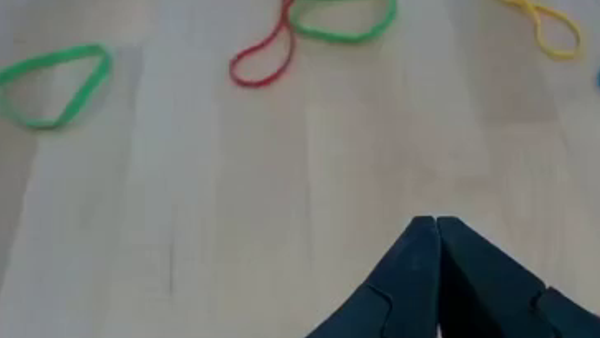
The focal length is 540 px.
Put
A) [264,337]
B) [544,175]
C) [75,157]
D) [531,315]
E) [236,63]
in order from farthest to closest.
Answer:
[236,63] > [75,157] > [544,175] > [264,337] > [531,315]

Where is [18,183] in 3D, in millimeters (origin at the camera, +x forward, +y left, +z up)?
(285, 137, -7)

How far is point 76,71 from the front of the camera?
0.319 meters

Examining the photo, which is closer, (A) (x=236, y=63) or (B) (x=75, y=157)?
(B) (x=75, y=157)

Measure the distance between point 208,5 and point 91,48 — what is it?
7.3cm

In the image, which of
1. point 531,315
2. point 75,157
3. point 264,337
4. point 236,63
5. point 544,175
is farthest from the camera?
point 236,63

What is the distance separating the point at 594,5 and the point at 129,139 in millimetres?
299

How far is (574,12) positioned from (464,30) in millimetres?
78

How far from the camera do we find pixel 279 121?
0.965 ft

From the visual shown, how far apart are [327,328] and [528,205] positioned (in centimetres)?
22.4

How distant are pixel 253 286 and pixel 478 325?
0.184 metres

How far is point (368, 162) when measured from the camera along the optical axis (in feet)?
0.912

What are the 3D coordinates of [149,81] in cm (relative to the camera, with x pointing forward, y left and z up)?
(31.3, 8.3, 5.0)

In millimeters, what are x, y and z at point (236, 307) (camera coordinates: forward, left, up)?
(245, 27, -61)

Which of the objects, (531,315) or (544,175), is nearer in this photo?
(531,315)

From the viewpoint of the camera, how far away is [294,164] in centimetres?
28.0

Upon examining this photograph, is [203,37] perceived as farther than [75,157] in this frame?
Yes

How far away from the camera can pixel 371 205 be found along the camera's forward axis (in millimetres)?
265

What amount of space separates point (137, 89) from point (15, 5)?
108 millimetres

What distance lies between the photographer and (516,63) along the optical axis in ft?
1.000

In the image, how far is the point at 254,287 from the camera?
249 millimetres

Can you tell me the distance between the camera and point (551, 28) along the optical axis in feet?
1.043

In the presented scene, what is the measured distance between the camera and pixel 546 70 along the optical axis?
0.989 feet
